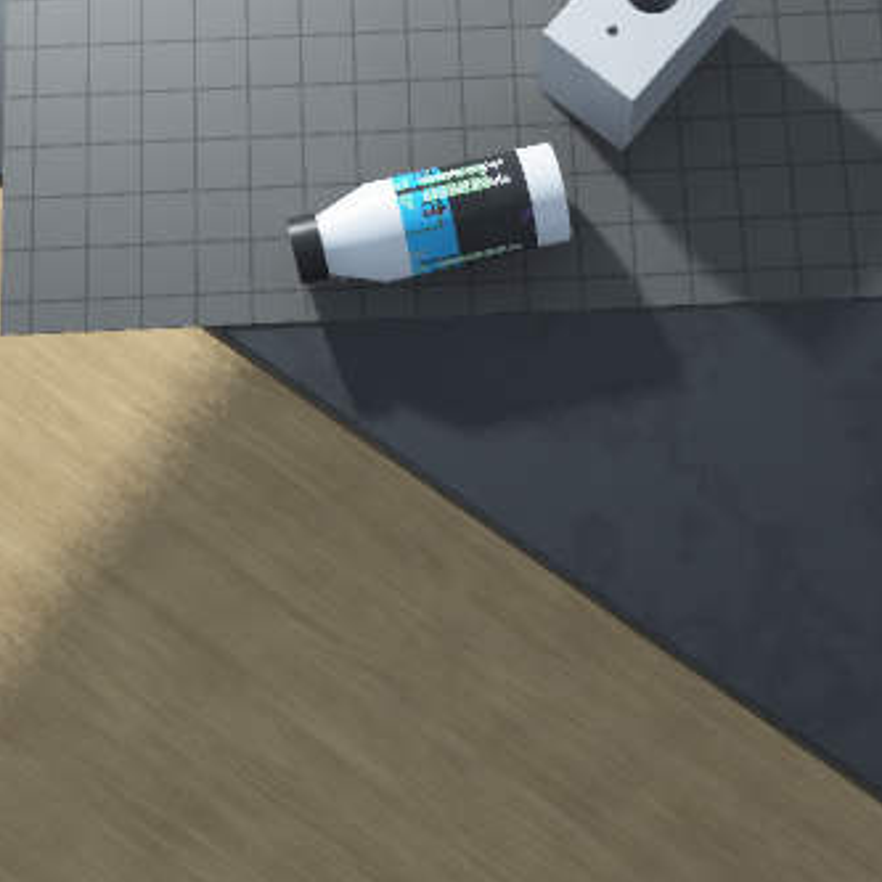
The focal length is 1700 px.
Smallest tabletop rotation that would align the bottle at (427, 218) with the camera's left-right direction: 13 degrees
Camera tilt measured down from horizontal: 79 degrees
